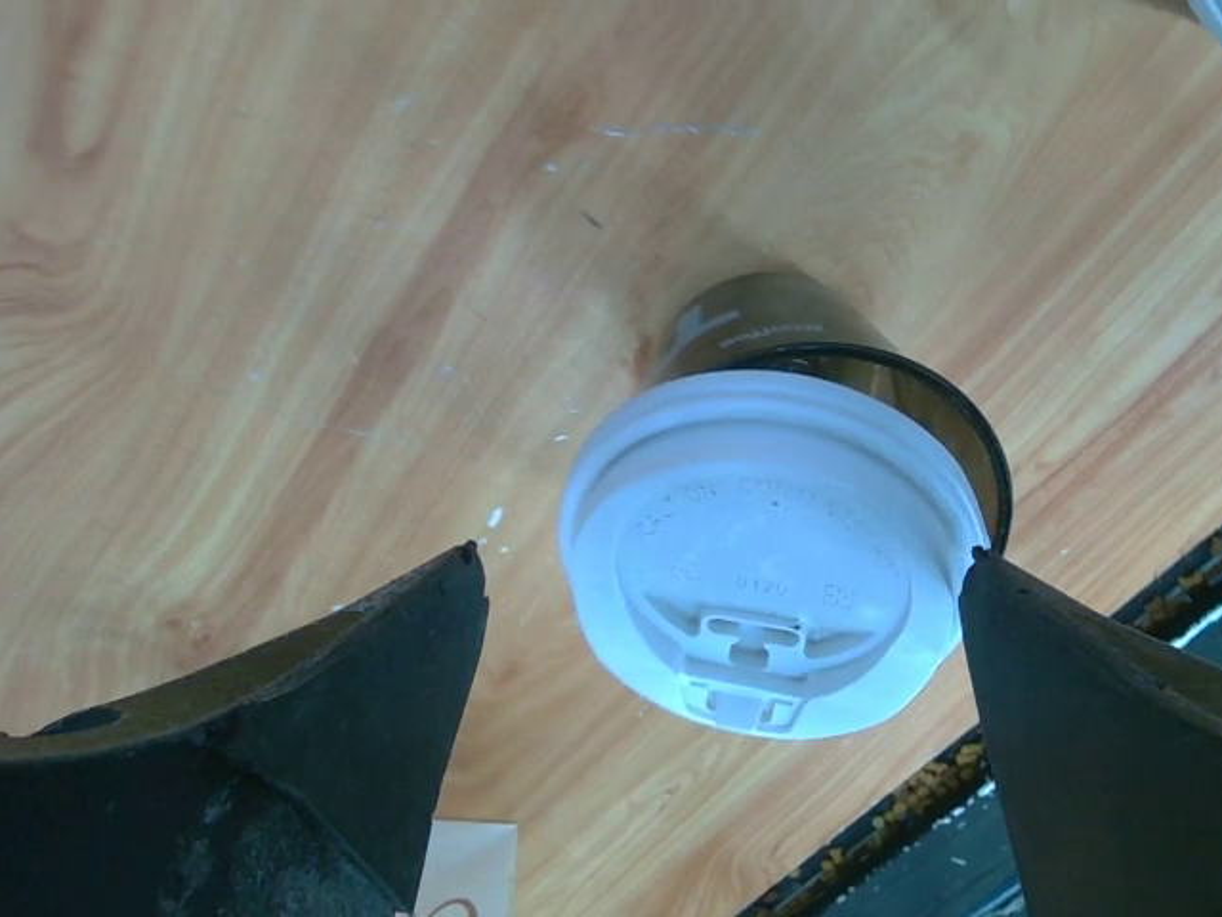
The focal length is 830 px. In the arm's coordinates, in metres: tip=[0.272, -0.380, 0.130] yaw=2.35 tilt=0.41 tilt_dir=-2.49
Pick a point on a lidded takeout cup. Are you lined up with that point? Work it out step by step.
Lidded takeout cup: pixel (766, 574)
Spot straight below the gripper: (720, 536)
Offset right in the image ~ 0.009 m
Offset up in the image ~ -0.011 m
Image right, in the arm's axes = (cos(yaw), sin(yaw)) = (cos(2.35), sin(2.35)) = (-0.703, 0.711)
Image up, in the arm's axes = (-sin(yaw), cos(yaw)) = (-0.711, -0.703)
Move = offset right * image right + offset up * image up = 0.009 * (-0.703, 0.711) + (-0.011) * (-0.711, -0.703) = (0.001, 0.014) m
New position = tip + move = (0.272, -0.380) + (0.001, 0.014) = (0.273, -0.366) m
Distance to move = sqrt(0.001**2 + 0.014**2) = 0.014 m
Lined up (within 0.02 m)? 0.014 < 0.02, so yes
